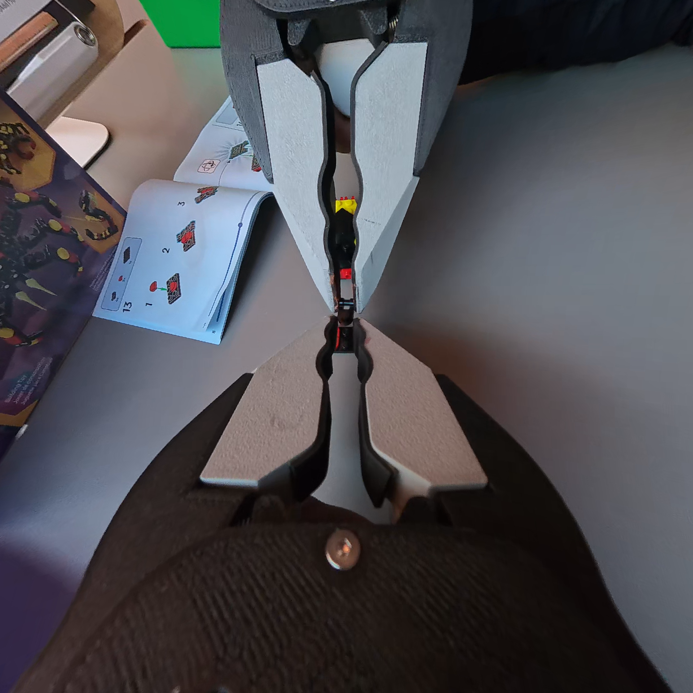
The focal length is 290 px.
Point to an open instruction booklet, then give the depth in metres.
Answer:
(180,262), 0.196 metres

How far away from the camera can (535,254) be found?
0.184m

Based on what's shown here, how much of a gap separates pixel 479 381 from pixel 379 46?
150 mm

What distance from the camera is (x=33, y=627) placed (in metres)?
0.138

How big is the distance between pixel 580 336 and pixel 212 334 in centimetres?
21.7

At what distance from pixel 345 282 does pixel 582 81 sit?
0.266 meters

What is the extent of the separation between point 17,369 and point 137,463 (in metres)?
0.091

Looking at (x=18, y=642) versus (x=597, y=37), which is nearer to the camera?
(x=18, y=642)

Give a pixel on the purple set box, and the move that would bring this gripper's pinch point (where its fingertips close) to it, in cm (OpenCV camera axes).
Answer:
(41, 243), offset (-17.7, -4.5, 1.7)

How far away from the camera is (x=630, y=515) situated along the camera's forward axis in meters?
0.129

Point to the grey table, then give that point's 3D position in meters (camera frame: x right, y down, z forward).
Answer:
(525, 262), at (0.112, -0.053, 0.182)

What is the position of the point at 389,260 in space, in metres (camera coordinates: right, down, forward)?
(0.029, -0.058, 0.195)

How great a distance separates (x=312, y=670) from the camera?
38mm

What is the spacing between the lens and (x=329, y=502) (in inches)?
5.69

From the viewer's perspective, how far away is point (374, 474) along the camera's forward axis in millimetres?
73

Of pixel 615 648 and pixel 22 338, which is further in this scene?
pixel 22 338

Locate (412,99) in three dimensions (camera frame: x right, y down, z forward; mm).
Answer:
(24, -91, 107)

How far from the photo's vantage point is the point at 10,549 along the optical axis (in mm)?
152

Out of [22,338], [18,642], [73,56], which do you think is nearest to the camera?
[18,642]

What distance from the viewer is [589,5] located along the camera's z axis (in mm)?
199
